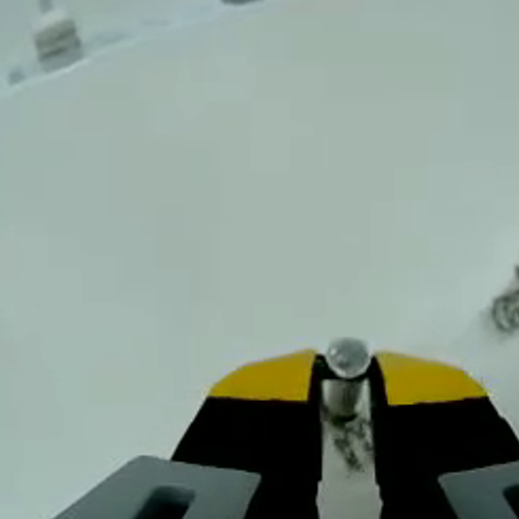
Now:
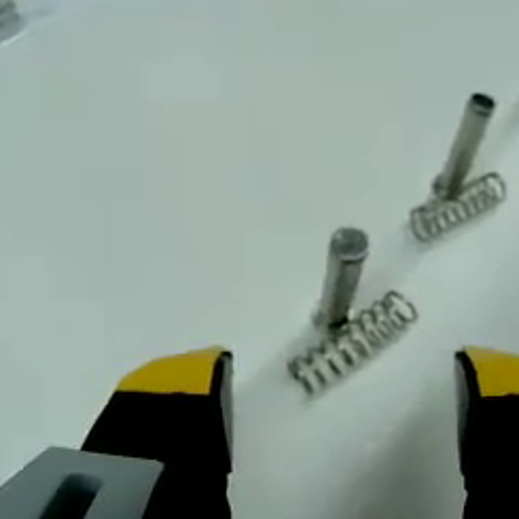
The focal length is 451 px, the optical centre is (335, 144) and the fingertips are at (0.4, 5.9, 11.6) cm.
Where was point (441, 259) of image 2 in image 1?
out of view
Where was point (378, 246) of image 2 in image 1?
[456, 335]
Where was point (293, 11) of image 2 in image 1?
[371, 57]
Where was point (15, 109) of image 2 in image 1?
[71, 144]
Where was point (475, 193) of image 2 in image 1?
out of view
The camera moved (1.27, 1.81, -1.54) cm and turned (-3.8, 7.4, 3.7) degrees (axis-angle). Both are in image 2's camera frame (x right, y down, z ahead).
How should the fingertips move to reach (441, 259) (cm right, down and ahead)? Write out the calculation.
In image 1: out of view, so can't triangulate
Depth by eye ≈ 19.2 cm
Right of the camera ≈ 4.7 cm
Down from the camera ≈ 5.1 cm
Offset = (right, down, depth) - fingertips = (4.7, 5.1, 19.2) - (0.4, 5.9, 11.6) = (4.3, -0.8, 7.6) cm
Between the fingers? no
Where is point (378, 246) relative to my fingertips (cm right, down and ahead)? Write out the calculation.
In image 1: (456, 335)
Lens distortion: too large to triangulate
Depth by eye ≈ 19.4 cm
Right of the camera = (x - centre x) × depth / focal length = (378 - 335) × 19.4 / 451 = 1.8 cm
Down from the camera = (y - centre y) × depth / focal length = (246 - 144) × 19.4 / 451 = 4.4 cm
Offset = (right, down, depth) - fingertips = (1.8, 4.4, 19.4) - (0.4, 5.9, 11.6) = (1.4, -1.5, 7.8) cm
Between the fingers? no
